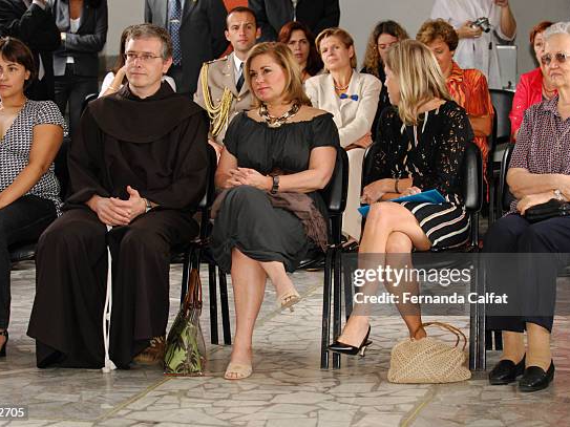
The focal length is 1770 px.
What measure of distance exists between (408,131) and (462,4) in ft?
16.1

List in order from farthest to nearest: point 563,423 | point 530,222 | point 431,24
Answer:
point 431,24, point 530,222, point 563,423

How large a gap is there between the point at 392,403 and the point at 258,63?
5.83 feet

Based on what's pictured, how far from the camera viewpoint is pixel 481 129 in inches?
369

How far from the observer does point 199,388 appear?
254 inches

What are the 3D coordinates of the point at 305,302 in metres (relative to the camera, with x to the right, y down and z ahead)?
(0.10, 0.44, 8.81)

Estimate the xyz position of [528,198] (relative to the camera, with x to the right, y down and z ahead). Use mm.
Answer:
(928, -56, 6757)

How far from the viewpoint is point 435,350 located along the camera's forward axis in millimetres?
6458

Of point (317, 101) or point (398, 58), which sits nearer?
point (398, 58)

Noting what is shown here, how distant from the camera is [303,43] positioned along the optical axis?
10.9 metres

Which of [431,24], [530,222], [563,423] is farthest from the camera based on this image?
[431,24]

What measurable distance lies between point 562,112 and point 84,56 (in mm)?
6182

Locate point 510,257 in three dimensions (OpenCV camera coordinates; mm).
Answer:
(839, 164, 6590)

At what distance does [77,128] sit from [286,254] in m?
1.31

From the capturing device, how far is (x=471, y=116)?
31.1 feet

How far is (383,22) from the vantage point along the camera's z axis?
10.8 m

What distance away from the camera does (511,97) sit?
1016cm

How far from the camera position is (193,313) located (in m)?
6.80

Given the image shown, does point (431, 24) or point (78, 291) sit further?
point (431, 24)

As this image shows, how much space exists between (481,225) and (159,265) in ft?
17.9

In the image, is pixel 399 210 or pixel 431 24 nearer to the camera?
pixel 399 210

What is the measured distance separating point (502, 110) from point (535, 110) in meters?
3.12

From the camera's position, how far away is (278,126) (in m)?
7.30
